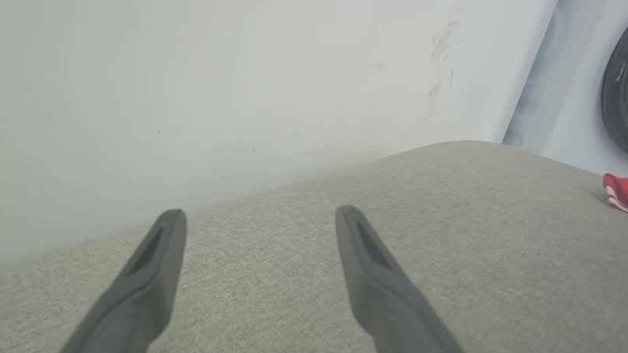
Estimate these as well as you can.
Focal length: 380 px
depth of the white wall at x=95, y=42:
0.307 metres
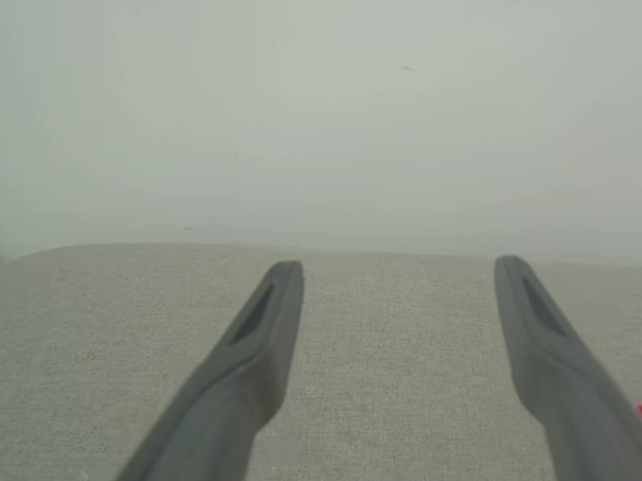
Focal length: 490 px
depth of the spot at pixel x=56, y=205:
0.709 metres
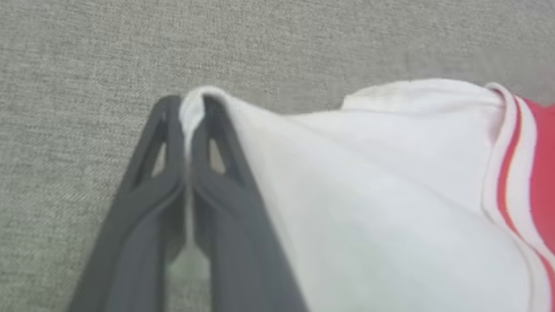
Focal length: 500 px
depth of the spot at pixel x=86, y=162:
0.149 metres
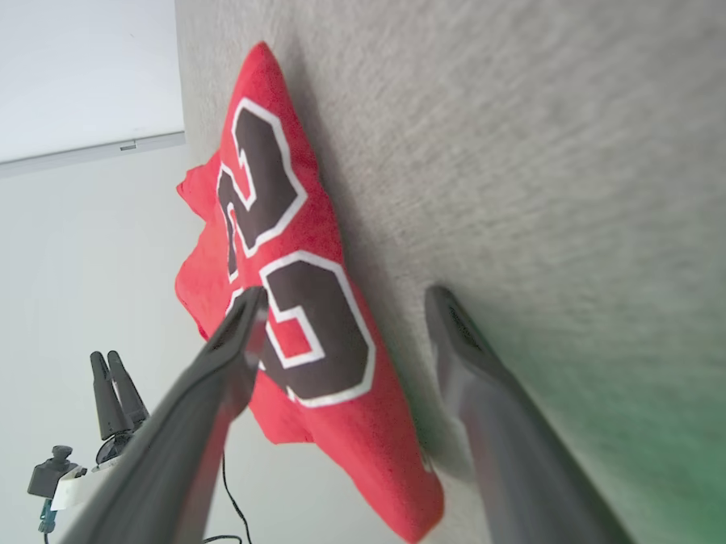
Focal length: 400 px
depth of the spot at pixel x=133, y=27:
0.585 metres
